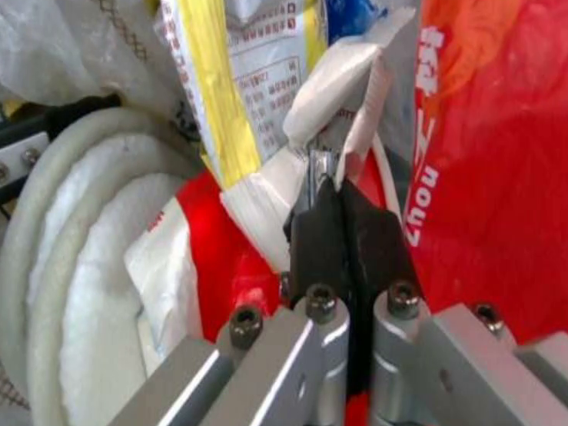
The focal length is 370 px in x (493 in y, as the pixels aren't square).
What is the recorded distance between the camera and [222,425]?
0.208 ft

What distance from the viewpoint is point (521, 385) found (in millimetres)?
62

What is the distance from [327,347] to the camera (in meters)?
0.086

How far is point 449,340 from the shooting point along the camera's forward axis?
0.073 metres

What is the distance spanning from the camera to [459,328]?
7.4 cm

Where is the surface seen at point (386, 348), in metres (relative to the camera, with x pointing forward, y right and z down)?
(0.089, 0.025, 0.024)

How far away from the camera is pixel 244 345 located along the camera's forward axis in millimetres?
88

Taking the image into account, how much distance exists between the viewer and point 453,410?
73 millimetres

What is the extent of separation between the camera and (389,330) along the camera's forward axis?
0.284 feet

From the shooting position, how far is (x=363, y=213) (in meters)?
0.121
